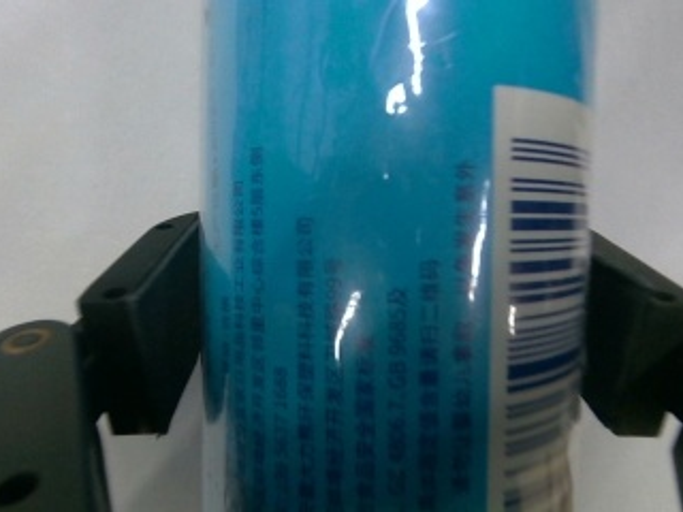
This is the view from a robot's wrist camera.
Question: How far does the camera sit from the tube at pixel <387, 214>?
(a) 0.056 metres
(b) 0.080 metres
Answer: a

Question: what depth is the spot at <263, 316> at
(a) 0.263 metres
(b) 0.060 metres
(c) 0.126 metres
(d) 0.549 metres
Answer: b

Question: Camera-to-spot at <103, 240> range?
(a) 0.052 metres
(b) 0.102 metres
(c) 0.027 metres
(d) 0.014 metres
Answer: b

Question: Let me know the depth of the spot at <43, 278>.
(a) 0.389 metres
(b) 0.765 metres
(c) 0.101 metres
(d) 0.198 metres
Answer: c

Question: what's the real distance the spot at <43, 278> to the spot at <24, 173>
(a) 0.005 metres
(b) 0.023 metres
(c) 0.002 metres
(d) 0.011 metres
Answer: b

Question: Which lies at a shorter distance from the camera: the spot at <80, 436> or the spot at <50, 116>?
(a) the spot at <50, 116>
(b) the spot at <80, 436>
Answer: b

